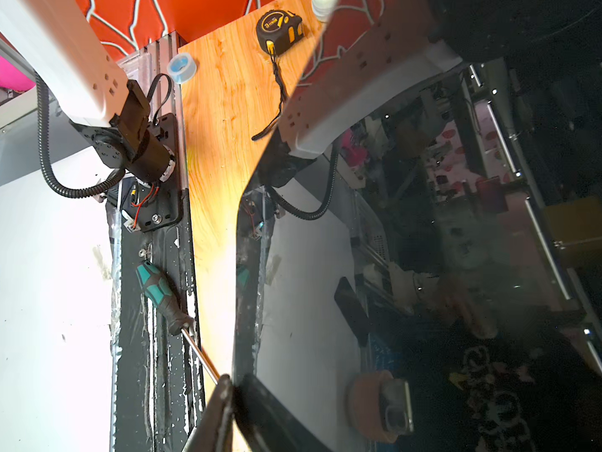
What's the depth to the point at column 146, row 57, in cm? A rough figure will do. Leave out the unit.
55

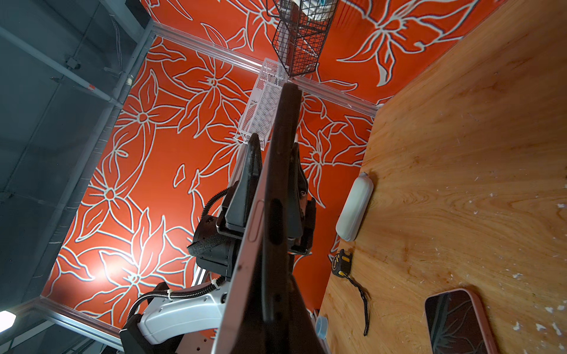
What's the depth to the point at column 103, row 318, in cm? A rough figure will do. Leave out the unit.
69

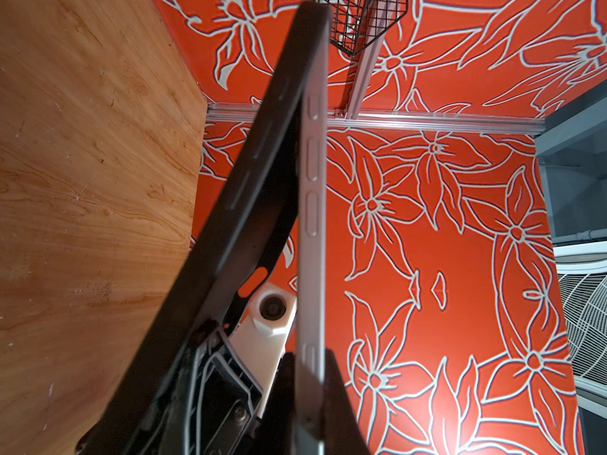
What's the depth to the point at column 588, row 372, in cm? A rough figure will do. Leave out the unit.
153

